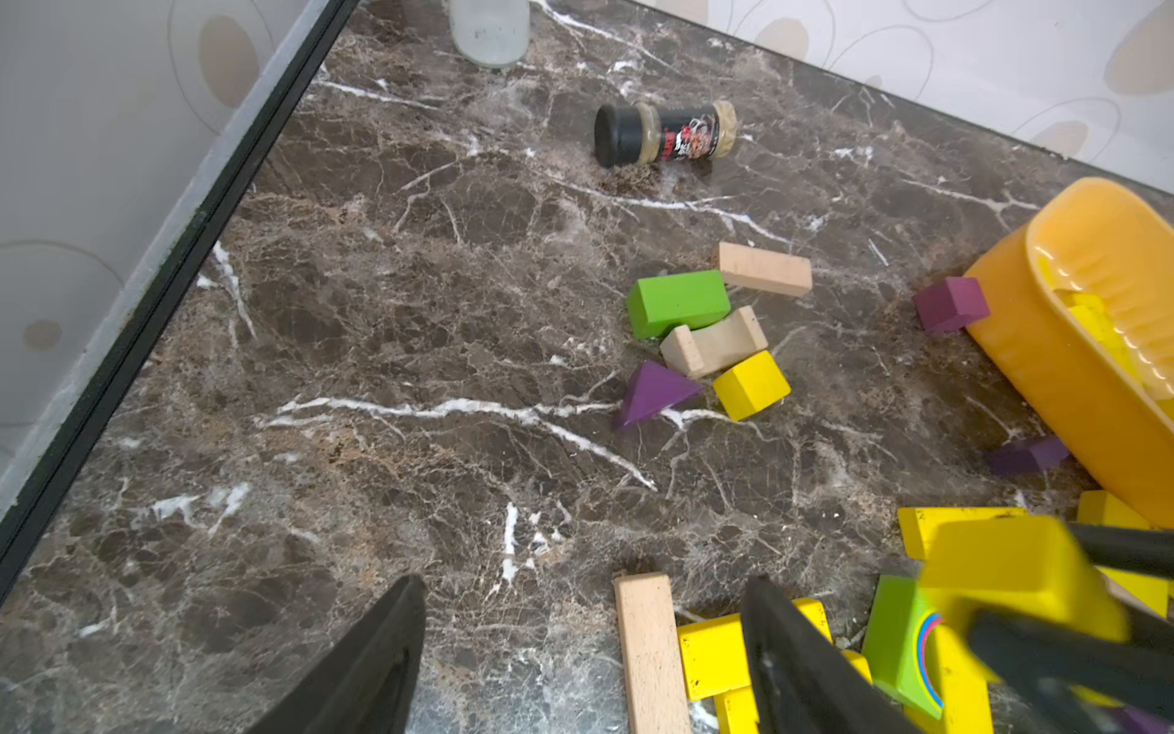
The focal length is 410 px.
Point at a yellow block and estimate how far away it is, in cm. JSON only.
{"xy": [752, 386], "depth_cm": 26.0}
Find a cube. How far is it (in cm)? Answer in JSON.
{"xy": [951, 304], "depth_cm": 31.3}
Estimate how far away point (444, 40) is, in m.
0.346
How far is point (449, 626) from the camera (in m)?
0.220
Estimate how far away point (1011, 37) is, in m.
0.400
